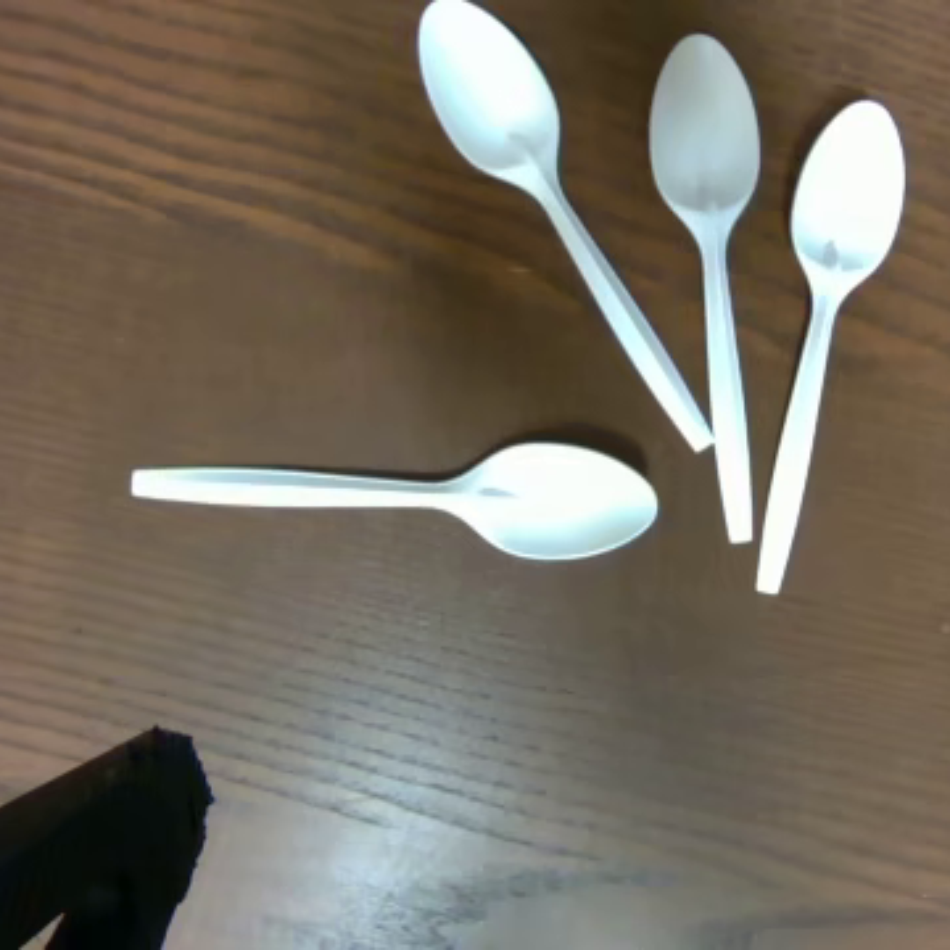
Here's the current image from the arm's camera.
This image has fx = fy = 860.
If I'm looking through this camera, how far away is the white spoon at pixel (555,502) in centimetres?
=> 28.1
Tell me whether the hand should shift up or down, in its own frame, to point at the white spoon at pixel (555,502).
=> down
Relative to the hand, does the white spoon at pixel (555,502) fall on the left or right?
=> left
